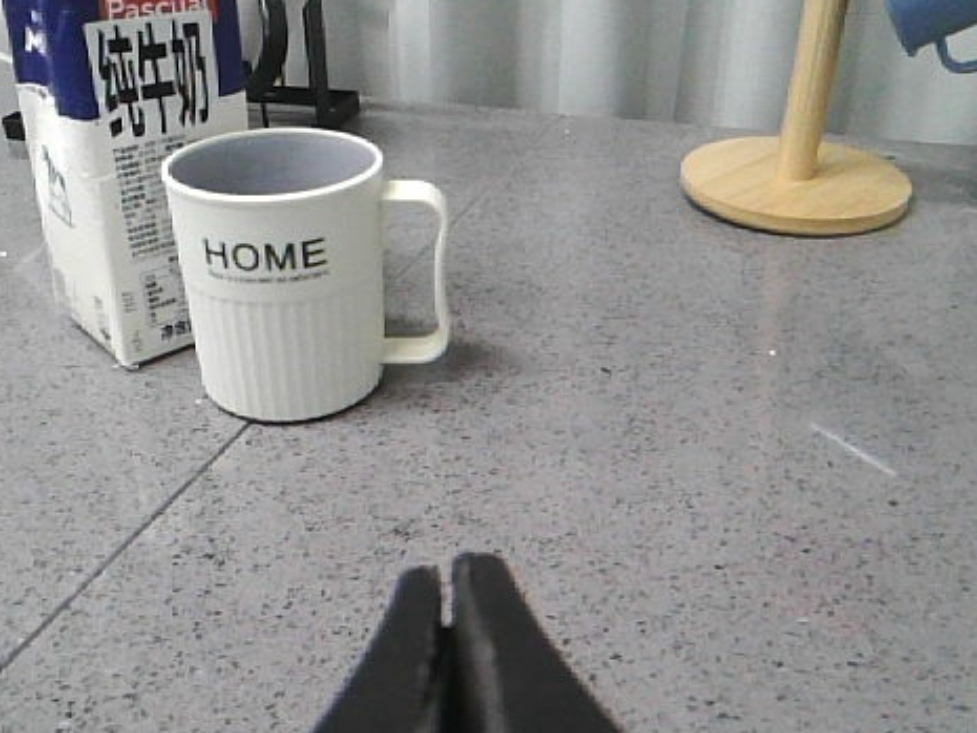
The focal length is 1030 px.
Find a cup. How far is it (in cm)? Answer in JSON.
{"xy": [276, 206], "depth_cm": 35.7}
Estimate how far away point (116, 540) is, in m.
0.350
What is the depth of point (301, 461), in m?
0.388
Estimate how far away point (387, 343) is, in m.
0.429
